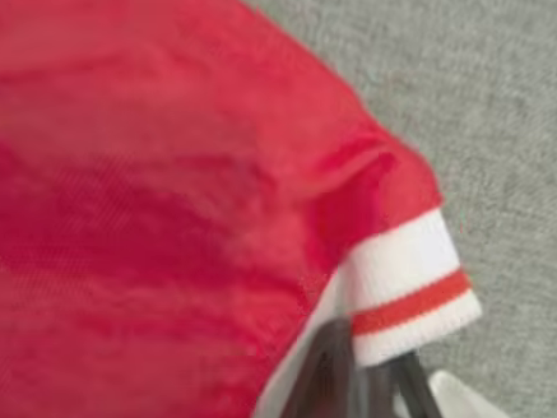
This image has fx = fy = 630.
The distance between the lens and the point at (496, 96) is 9.8 centimetres.
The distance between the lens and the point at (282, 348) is 9.0 centimetres.
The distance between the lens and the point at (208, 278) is 8.9 centimetres.
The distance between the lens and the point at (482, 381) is 9.4 centimetres.
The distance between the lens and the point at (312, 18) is 9.4 centimetres.
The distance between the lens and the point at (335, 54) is 9.4 centimetres.
